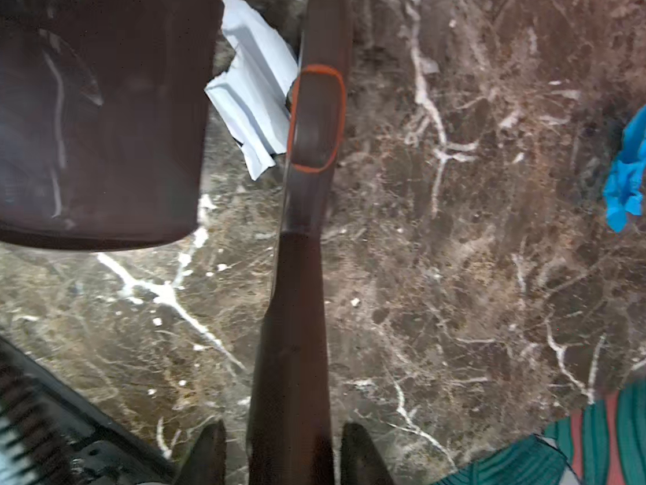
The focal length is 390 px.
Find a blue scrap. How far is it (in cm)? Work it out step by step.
Pixel: (627, 164)
Opposite edges: (615, 232), (642, 107)
Size in the image = √((642 − 615)² + (232 − 107)²) = 128 px
Real size ≈ 9.2 cm
Distance = focal length × real size ÷ size in the image = 390 × 9.2 ÷ 128 = 28.0 cm
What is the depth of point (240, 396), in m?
0.350
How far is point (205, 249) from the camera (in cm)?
27.4
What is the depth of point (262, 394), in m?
0.096
